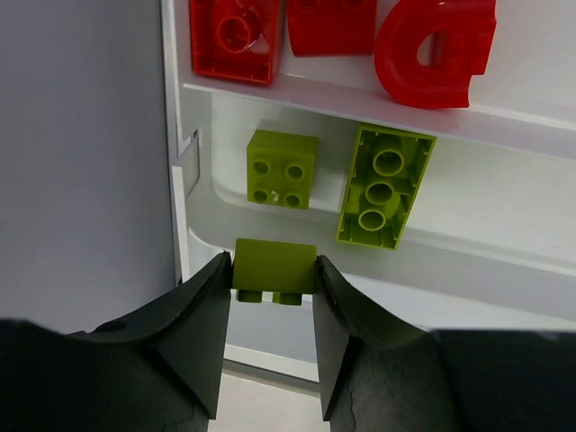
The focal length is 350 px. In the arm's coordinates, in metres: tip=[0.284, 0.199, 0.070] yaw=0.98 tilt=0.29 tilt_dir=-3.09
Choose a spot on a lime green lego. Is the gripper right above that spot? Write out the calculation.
Lime green lego: at (391, 157)
Going straight down, the gripper lands at: (272, 260)
Gap right in the image ~ 0.045 m
Gap up in the image ~ 0.032 m
Image right, in the arm's axes = (cos(yaw), sin(yaw)) = (cos(0.98), sin(0.98)) = (0.557, 0.830)
Image up, in the arm's axes = (-sin(yaw), cos(yaw)) = (-0.830, 0.557)
Move = gap right * image right + gap up * image up = 0.045 * (0.557, 0.830) + 0.032 * (-0.830, 0.557) = (-0.001, 0.055) m
Target = tip + move = (0.284, 0.199) + (-0.001, 0.055) = (0.283, 0.254) m
Distance to move = sqrt((-0.001)**2 + 0.055**2) = 0.055 m
Lined up (within 0.02 m)? 0.055 >= 0.02, so no
